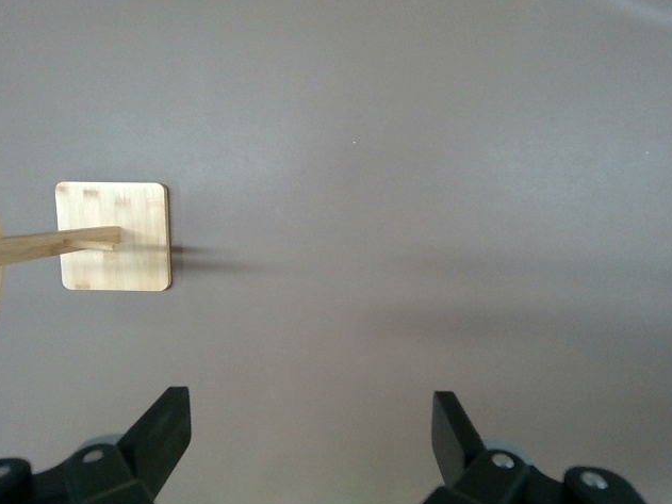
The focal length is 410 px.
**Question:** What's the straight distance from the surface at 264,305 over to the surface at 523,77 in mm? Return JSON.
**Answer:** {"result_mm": 504}

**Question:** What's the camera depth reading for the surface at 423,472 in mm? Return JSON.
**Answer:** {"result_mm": 662}

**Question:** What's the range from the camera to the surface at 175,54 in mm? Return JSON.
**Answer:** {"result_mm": 585}

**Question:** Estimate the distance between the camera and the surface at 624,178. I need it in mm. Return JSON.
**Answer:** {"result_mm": 609}

